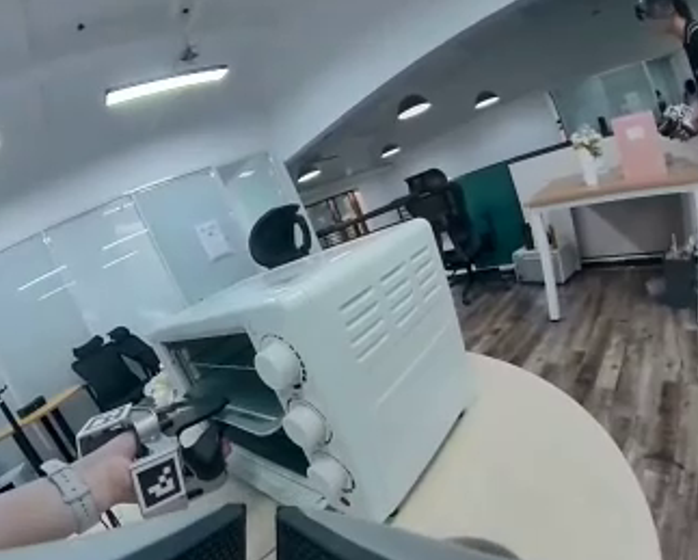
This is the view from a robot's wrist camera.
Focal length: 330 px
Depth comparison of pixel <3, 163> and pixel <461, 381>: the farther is pixel <3, 163>.
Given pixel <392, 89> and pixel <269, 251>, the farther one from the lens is pixel <392, 89>.
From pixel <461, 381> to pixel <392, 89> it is 12.1 feet.
